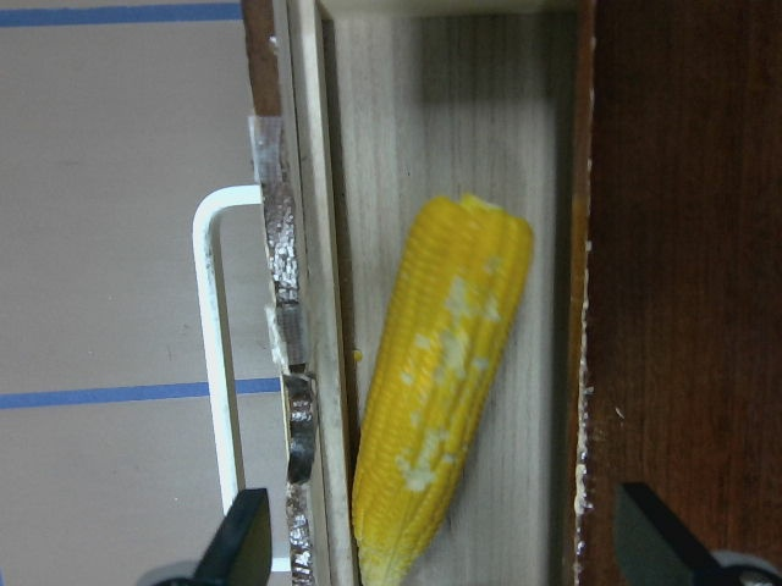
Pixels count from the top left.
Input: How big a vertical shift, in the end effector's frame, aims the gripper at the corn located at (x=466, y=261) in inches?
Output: 2.5 up
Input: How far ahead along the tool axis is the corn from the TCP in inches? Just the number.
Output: 2.1
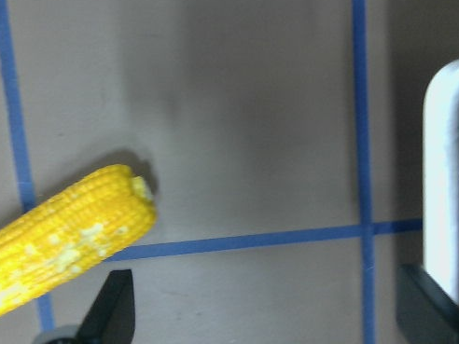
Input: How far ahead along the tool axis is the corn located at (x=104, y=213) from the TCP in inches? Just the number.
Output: 3.9
